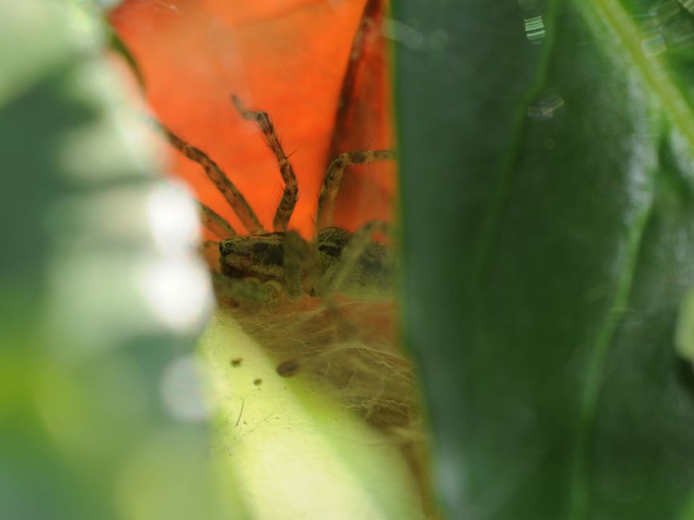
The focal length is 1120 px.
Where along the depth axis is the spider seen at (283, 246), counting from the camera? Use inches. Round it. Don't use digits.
three inches
